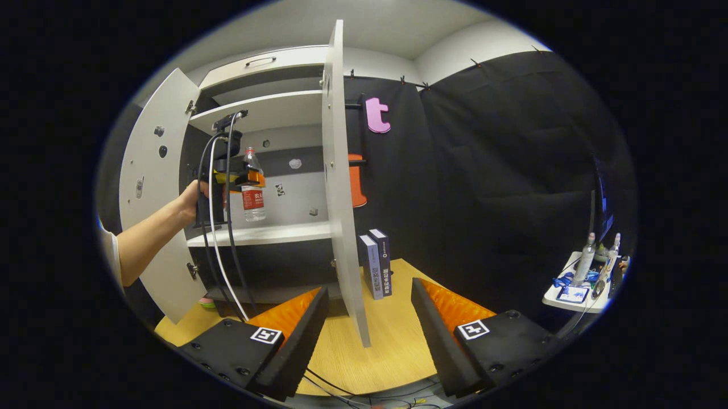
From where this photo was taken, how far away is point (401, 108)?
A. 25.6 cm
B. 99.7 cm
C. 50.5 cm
B.
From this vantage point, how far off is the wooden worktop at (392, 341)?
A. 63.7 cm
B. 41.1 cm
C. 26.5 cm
B.
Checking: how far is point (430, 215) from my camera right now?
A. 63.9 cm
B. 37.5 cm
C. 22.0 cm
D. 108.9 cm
D.
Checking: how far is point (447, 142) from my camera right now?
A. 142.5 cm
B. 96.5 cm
B.
